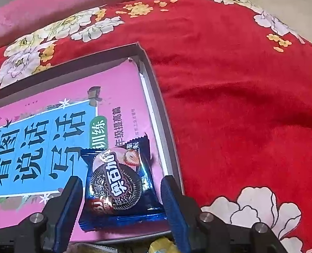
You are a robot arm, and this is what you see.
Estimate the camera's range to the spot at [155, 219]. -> 12 centimeters
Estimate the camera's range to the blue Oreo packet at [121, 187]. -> 13 centimeters
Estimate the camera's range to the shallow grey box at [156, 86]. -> 18 centimeters
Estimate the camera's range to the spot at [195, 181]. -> 15 centimeters
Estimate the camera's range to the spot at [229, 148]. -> 16 centimeters
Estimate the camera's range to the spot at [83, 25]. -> 37 centimeters
